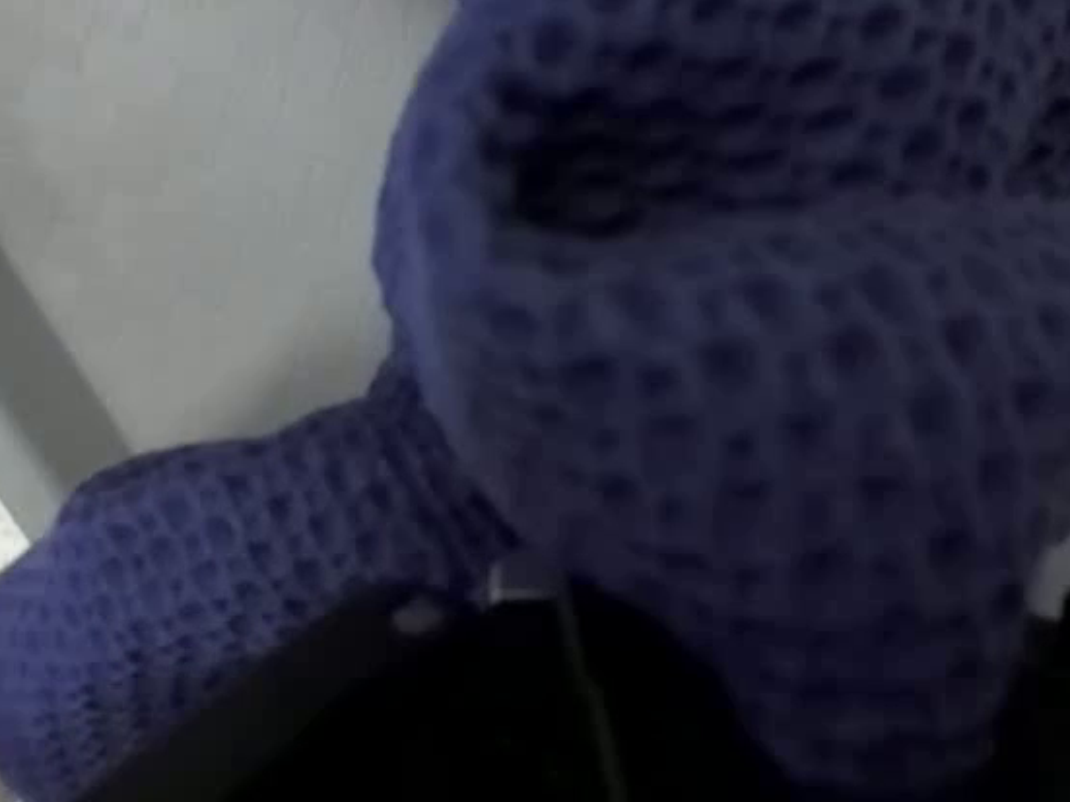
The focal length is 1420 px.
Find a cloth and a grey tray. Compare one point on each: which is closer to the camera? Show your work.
Cloth: at (785, 247), depth ≈ 10.3 cm
Grey tray: at (107, 90), depth ≈ 23.8 cm
Comparison: 10.3 < 23.8
Closer to the camera: cloth
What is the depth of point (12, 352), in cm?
25.3
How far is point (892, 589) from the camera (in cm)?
9.7
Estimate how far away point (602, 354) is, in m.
0.10
